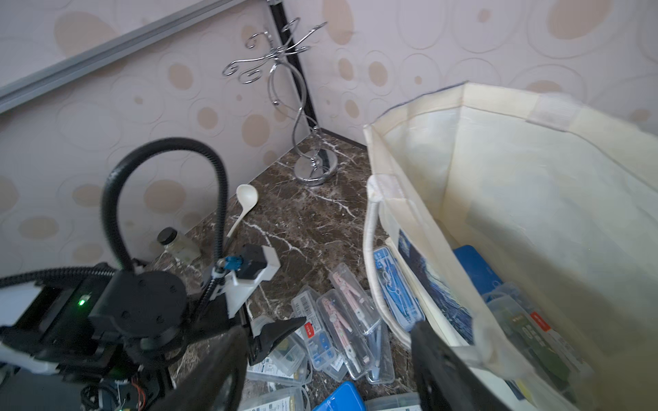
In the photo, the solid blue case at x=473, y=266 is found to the right of the gripper.
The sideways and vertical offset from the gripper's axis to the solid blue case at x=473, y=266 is 255 millimeters to the right and 187 millimeters down.
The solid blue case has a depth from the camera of 407 millimeters.
